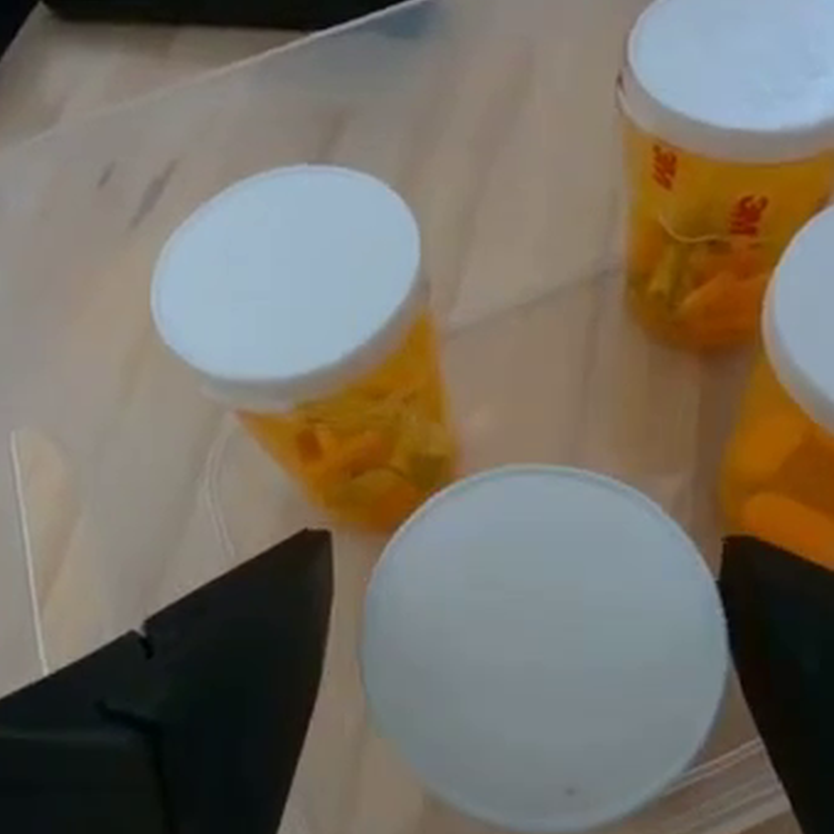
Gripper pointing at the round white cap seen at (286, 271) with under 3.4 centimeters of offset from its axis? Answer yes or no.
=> No
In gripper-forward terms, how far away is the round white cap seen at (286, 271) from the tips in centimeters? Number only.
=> 2.8
